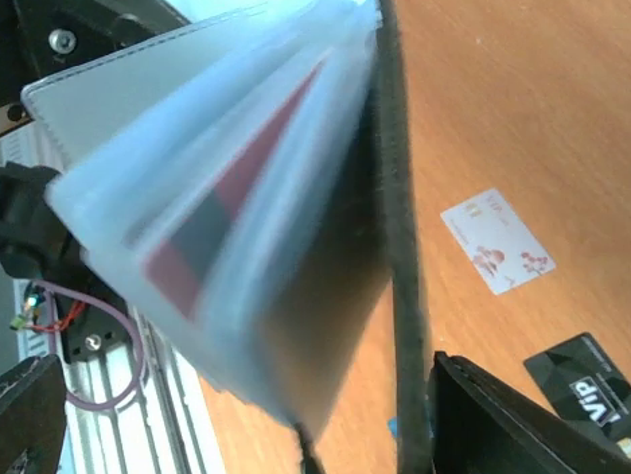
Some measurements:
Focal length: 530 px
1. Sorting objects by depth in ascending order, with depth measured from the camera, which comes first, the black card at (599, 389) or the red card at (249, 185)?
the red card
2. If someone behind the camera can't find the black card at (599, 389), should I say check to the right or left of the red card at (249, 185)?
right
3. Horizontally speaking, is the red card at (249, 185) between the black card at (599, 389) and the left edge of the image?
yes
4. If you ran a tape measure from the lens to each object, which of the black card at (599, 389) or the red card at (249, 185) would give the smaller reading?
the red card
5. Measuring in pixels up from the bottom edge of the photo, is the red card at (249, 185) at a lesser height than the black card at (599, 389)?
no
